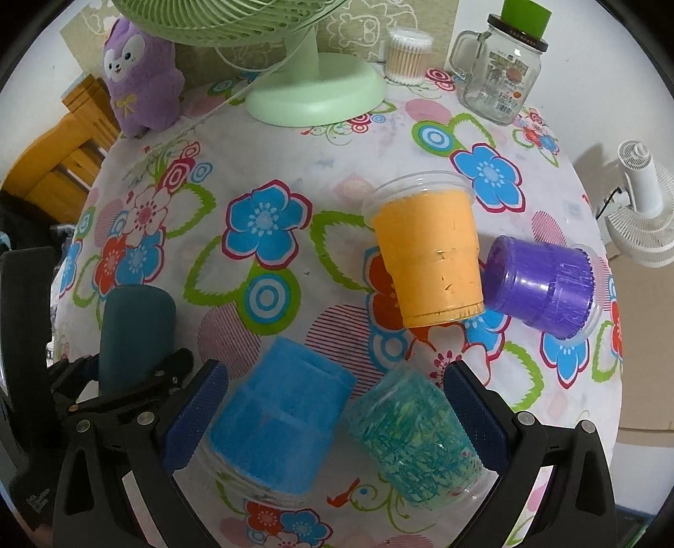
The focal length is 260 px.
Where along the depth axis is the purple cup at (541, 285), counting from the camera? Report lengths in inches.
4.9 inches.
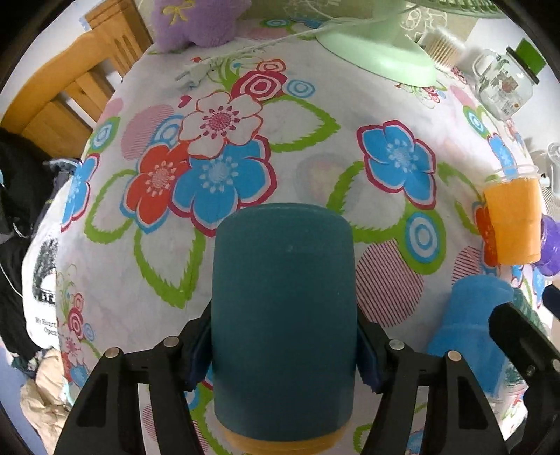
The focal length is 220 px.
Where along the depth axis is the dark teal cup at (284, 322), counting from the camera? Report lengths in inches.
2.9 inches.
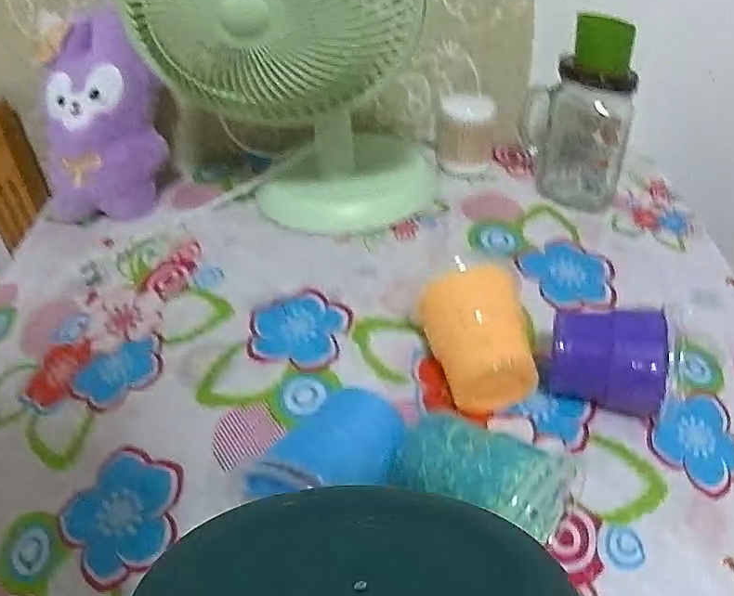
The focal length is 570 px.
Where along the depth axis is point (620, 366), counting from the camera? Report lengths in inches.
12.4 inches.
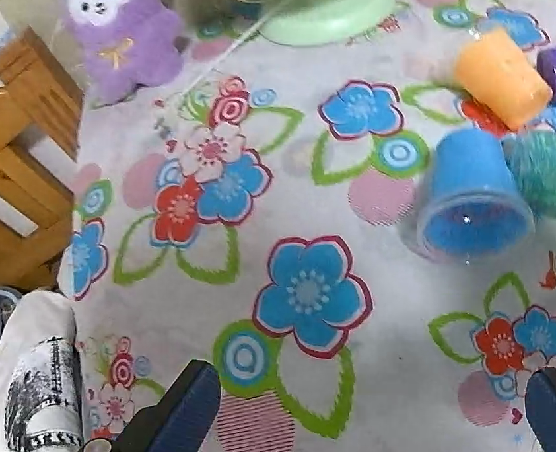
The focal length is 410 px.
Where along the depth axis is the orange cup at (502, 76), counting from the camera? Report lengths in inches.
11.1 inches.
